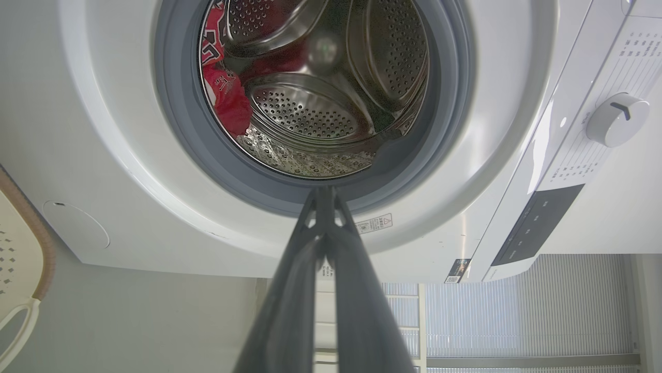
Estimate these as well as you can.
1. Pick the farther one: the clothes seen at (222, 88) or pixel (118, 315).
pixel (118, 315)
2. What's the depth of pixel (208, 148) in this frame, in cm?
Close to 33.9cm.
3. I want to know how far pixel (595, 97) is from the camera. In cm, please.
That's 25.6cm.
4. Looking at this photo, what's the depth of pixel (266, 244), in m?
That's 0.421m.
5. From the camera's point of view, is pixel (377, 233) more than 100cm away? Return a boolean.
false
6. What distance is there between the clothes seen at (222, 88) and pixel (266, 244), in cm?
About 29.7cm apart.
